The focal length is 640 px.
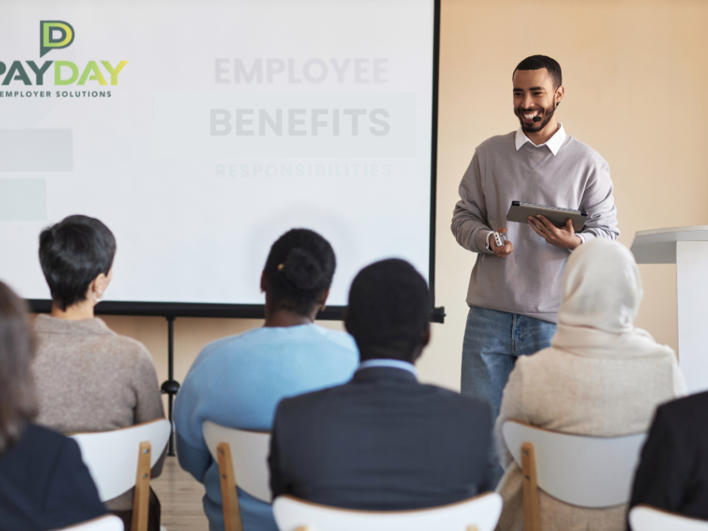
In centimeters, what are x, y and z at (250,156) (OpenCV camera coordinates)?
(-53, -56, 327)

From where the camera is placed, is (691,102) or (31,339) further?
(691,102)

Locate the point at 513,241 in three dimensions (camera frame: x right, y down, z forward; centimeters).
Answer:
(57, -9, 230)

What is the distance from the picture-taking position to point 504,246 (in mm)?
2215

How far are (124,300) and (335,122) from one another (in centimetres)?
143

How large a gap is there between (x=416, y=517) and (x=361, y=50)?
107 inches

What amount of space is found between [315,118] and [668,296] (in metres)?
2.13

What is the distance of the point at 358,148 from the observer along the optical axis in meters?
3.24

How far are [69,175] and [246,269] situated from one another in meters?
1.03

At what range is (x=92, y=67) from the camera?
10.9ft

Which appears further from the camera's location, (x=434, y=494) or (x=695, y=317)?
(x=695, y=317)

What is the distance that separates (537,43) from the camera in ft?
11.4

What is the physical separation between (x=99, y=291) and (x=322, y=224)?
173cm

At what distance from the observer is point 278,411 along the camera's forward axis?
103 centimetres

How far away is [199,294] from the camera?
10.9ft

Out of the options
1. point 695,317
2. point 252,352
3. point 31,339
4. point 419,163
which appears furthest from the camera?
point 419,163

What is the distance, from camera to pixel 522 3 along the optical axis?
3474 mm

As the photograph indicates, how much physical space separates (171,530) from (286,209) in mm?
1575

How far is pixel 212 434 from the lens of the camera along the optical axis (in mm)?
1345

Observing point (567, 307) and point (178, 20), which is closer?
point (567, 307)

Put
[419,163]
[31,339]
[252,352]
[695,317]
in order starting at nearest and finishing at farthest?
[31,339] < [252,352] < [695,317] < [419,163]

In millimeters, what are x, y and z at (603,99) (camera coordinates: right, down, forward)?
(1359, -902, 3463)

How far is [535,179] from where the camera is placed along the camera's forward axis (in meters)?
2.31
